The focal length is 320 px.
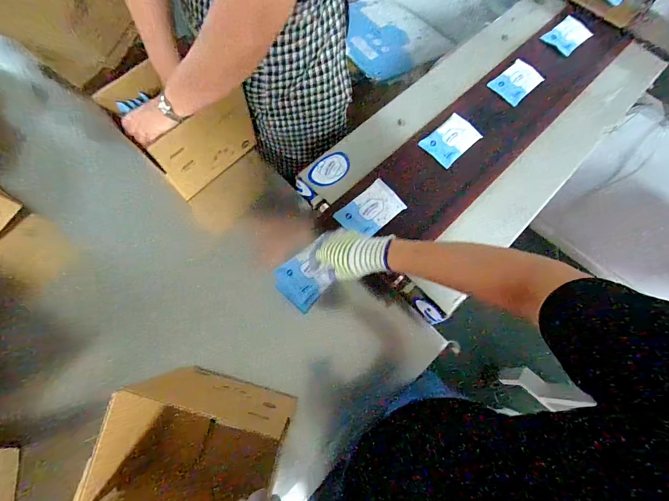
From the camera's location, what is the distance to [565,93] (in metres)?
1.009

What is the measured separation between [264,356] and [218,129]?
63.5cm

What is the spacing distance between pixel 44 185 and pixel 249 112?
61.5cm

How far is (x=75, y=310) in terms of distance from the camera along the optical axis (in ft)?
2.857

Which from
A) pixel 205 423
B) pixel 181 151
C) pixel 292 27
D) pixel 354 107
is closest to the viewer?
pixel 205 423

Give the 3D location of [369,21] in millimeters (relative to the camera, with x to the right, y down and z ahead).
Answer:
(149, -985, 1404)

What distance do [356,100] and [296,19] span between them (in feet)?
2.571

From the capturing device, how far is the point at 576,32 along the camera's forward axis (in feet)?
3.661

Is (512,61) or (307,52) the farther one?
(512,61)

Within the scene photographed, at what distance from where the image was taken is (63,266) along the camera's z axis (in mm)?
856

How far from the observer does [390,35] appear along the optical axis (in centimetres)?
136.6

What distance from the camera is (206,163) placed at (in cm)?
74.5

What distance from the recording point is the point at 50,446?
0.641 metres

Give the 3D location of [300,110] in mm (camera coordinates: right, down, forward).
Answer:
(-78, -316, 736)

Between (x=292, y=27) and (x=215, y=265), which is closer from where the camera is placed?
(x=292, y=27)

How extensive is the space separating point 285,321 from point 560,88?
3.676 ft

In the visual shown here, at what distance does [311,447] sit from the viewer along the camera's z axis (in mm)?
890

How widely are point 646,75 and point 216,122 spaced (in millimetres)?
1445

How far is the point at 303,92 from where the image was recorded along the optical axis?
69.8 centimetres

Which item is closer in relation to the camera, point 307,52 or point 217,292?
point 307,52

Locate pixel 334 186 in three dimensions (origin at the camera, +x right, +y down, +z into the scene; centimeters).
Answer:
(-0.1, -14.0, 71.0)

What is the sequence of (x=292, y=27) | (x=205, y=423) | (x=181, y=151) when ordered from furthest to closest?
(x=181, y=151) > (x=292, y=27) > (x=205, y=423)

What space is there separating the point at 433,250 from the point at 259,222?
1.692 feet
